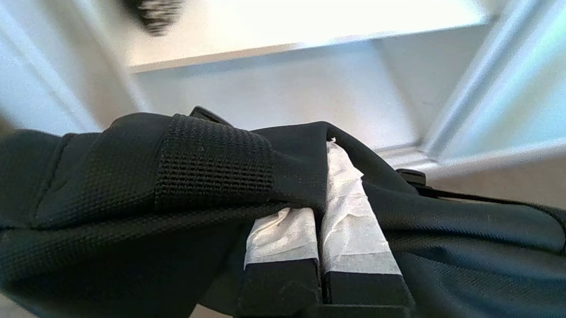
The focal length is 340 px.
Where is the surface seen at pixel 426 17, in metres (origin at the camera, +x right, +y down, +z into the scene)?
(0.302, -0.298, 0.716)

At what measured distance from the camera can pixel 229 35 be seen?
2.269ft

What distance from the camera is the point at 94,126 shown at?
0.513 m

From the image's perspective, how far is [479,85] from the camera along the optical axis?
0.777m

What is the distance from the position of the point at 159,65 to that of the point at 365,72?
1.516 ft

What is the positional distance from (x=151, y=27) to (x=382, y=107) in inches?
20.33

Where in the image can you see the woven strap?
(214,163)

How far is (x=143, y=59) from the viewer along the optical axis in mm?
641

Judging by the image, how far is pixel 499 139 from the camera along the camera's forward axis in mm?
958

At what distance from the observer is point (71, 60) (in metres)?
0.474

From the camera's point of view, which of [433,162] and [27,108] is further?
[433,162]

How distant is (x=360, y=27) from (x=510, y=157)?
71.8cm

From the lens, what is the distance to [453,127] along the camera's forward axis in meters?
0.907

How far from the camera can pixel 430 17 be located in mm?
718

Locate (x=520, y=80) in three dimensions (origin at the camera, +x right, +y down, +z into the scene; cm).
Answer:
(51.7, -17.1, 74.1)

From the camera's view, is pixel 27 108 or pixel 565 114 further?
pixel 565 114

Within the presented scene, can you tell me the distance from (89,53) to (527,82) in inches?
34.79

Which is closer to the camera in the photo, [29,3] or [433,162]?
[29,3]
